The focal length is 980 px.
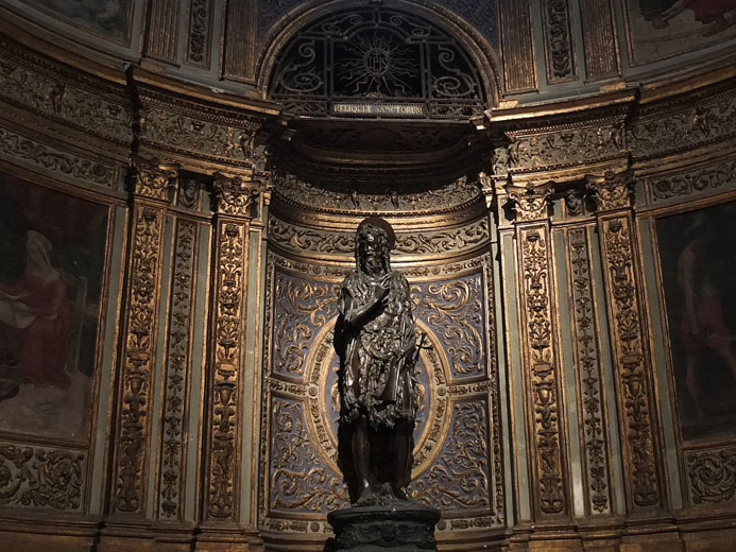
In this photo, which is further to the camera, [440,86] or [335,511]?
[440,86]

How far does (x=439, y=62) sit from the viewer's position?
11193mm

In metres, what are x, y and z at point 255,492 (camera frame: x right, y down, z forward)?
(-1.03, 1.98, 8.98)

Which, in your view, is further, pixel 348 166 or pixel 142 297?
pixel 348 166

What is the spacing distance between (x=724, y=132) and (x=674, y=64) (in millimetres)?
1043

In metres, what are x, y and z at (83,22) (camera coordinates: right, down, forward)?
(-2.79, -2.48, 9.66)

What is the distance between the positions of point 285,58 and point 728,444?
6.24 metres

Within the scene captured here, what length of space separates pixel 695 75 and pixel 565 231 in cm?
199

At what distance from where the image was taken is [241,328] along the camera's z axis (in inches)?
366

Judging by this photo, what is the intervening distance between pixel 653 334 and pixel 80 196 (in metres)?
5.48

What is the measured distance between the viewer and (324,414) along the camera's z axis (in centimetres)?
1020

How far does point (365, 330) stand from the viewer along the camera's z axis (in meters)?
9.33

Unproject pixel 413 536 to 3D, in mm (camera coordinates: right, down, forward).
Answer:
(403, 2292, 8602)

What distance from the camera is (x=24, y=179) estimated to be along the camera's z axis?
8.65m

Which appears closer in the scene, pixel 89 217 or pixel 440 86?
pixel 89 217

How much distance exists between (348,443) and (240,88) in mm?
3827

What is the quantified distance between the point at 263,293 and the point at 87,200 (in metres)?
1.93

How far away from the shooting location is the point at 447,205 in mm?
11001

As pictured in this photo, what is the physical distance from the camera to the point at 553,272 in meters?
9.67

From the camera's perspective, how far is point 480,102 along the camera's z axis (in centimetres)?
1073

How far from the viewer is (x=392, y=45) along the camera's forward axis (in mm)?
11378
